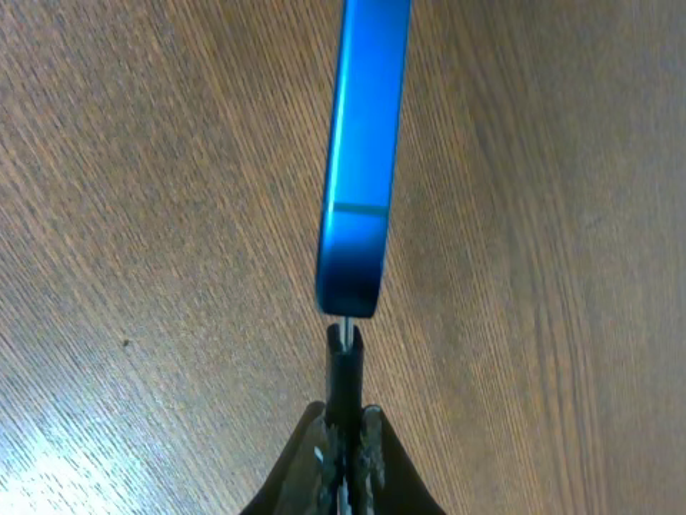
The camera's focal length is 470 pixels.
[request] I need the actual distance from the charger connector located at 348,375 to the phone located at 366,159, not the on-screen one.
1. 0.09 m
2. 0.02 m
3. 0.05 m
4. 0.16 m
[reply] 3.
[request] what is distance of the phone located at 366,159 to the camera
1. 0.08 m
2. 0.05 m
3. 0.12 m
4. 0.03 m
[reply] 2.
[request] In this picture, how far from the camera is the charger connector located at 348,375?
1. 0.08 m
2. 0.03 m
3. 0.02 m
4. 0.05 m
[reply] 1.
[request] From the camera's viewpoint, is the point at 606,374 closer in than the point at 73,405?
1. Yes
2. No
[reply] 2.
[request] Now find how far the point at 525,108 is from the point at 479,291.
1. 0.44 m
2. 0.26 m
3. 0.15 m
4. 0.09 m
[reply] 4.
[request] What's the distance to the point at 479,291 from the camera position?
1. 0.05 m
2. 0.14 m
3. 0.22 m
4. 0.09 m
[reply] 3.
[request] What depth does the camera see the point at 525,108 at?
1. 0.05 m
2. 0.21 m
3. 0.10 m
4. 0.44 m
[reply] 2.
